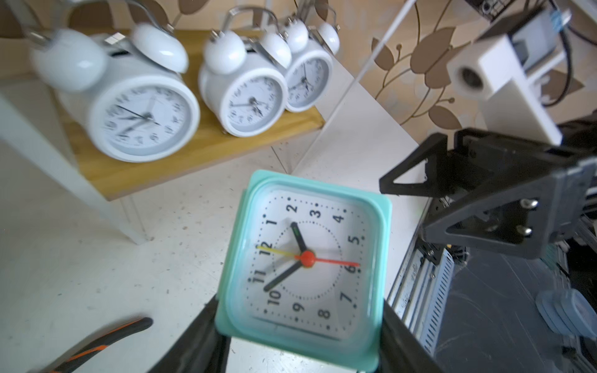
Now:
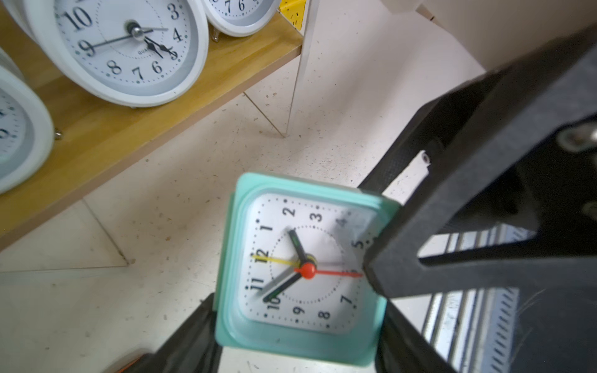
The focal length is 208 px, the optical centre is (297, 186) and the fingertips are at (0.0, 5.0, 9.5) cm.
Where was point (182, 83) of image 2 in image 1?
[259, 129]
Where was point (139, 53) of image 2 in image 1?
[246, 110]
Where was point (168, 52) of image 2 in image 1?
[260, 113]
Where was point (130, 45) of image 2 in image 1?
[246, 107]
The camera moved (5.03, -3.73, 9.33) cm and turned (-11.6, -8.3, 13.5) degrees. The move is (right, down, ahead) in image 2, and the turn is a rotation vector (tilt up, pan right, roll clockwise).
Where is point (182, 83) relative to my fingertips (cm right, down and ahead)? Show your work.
Same point in image 1: (259, 129)
Lens distortion: small
With the camera's turn undone = (259, 129) rotated by (11.6, 8.3, -13.5) degrees = (270, 90)
Disparity in x = 270 − 182 = 88 px
Pixels from centre = 270 − 297 = -27 px
Depth = (focal length × move right − pixels from centre × move ahead) / disparity = (208 × 5.03 − (-27) × 9.33) / 88 = (1046.24 − (-251.91)) / 88 = 1298.15 / 88 = 14.8 cm
Right of the camera ≈ -8.1 cm
Down from the camera ≈ -6.8 cm
Offset = (right, down, depth) − fingertips = (-8.1, -6.8, 14.8) − (0.0, 5.0, 9.5) = (-8.1, -11.8, 5.3) cm
Between the fingers? no
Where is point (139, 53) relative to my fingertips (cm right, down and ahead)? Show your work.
Same point in image 1: (246, 110)
Lens distortion: small
With the camera's turn undone = (246, 110) rotated by (11.6, 8.3, -13.5) degrees = (251, 74)
Disparity in x = 251 − 139 = 112 px
Pixels from centre = 251 − 297 = -46 px
Depth = (focal length × move right − pixels from centre × move ahead) / disparity = (208 × 5.03 − (-46) × 9.33) / 112 = (1046.24 − (-429.18)) / 112 = 1475.42 / 112 = 13.2 cm
Right of the camera ≈ -10.1 cm
Down from the camera ≈ -7.9 cm
Offset = (right, down, depth) − fingertips = (-10.1, -7.9, 13.2) − (0.0, 5.0, 9.5) = (-10.1, -12.9, 3.7) cm
Between the fingers? no
